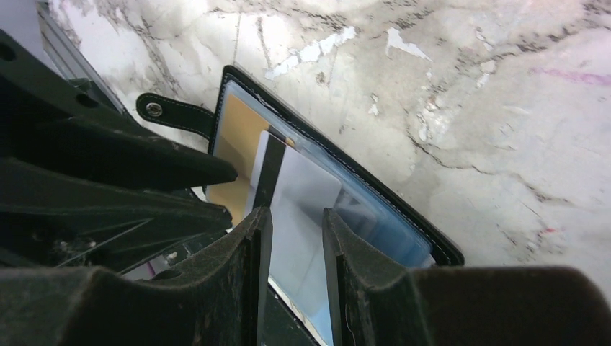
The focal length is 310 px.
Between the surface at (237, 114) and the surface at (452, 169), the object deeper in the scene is the surface at (237, 114).
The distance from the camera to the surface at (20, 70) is 0.131 m.
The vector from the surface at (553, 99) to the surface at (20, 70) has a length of 0.199 m.
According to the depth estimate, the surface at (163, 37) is 0.232 m from the camera.
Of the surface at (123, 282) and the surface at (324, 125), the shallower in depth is the surface at (123, 282).
